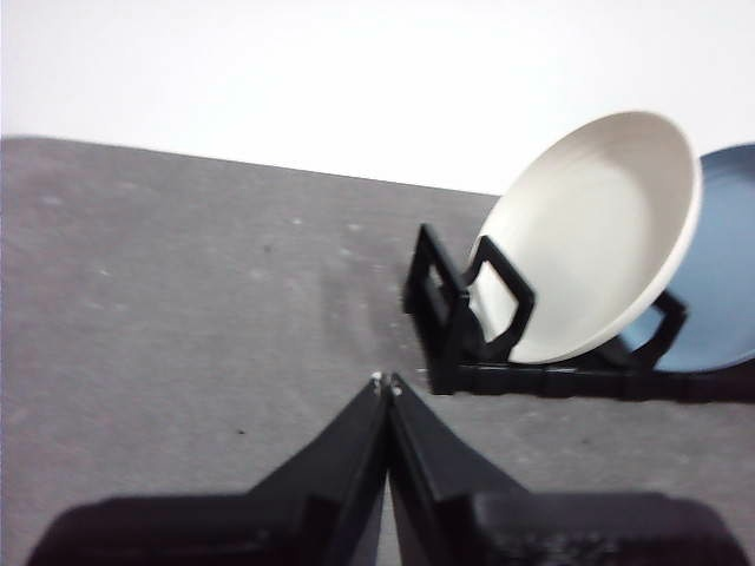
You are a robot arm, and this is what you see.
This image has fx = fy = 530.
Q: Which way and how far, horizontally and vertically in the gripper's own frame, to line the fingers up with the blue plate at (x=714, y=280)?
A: Right 258 mm; down 74 mm.
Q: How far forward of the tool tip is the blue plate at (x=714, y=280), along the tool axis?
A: 285 mm.
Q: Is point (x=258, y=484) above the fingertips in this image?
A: No.
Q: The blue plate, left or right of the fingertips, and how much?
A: Right 258 mm.
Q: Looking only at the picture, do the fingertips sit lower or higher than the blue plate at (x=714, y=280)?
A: Lower.
